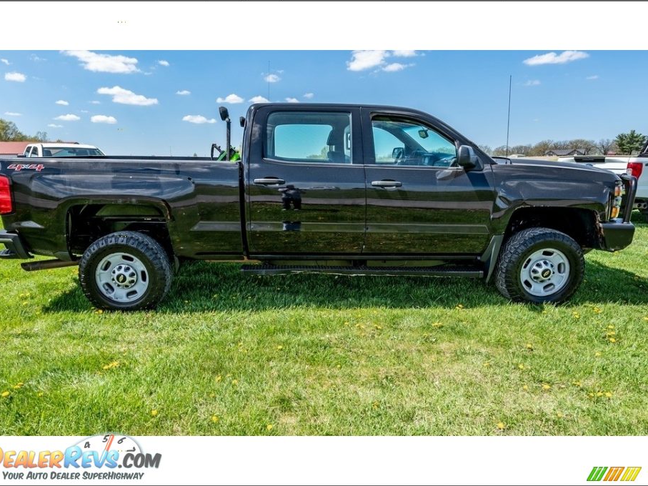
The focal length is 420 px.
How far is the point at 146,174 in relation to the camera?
12.1 feet

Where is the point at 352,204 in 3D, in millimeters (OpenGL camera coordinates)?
(258, 354, -3830)

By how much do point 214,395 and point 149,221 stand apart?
217 centimetres

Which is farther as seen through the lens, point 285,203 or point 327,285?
point 327,285

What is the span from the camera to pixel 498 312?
3858 millimetres

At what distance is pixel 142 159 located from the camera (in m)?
4.60

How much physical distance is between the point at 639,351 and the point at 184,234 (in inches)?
150

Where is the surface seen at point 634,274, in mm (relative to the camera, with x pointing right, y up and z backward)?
(3719, -380, -5099)

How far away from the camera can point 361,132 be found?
3.93 m

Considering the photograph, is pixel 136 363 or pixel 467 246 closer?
pixel 136 363

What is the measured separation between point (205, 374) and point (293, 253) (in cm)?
154

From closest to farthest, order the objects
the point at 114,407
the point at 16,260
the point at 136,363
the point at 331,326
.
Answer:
the point at 114,407, the point at 136,363, the point at 331,326, the point at 16,260

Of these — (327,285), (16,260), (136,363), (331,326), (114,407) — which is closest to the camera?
(114,407)

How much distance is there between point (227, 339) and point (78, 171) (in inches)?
78.0

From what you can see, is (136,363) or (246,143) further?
(246,143)

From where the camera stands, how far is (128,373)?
2.79 m

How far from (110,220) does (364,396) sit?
3.03 metres

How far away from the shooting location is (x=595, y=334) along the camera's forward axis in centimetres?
346

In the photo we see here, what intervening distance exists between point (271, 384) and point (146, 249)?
1.87 meters

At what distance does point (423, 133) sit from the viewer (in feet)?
13.3

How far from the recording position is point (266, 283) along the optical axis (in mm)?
4628

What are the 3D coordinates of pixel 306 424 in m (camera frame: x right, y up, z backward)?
(-0.10, -1.01, -2.33)

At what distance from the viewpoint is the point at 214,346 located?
3150 mm
